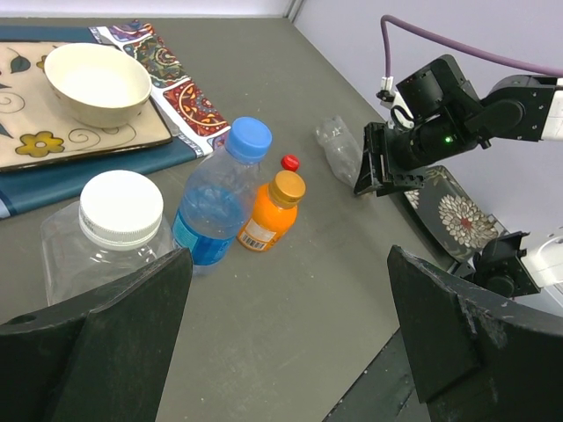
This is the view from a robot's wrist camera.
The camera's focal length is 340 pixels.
Moving the red cap at (x=290, y=162) horizontally to reach the white cap at (x=121, y=204): right or left? left
Looking at the picture, would you say the blue cap at (x=249, y=141) is left or right of the white cap at (x=121, y=204)? right
Would moving the gripper ahead by 27 centimetres carry its fingertips past the blue cap at (x=249, y=141)? Reply YES or NO. YES
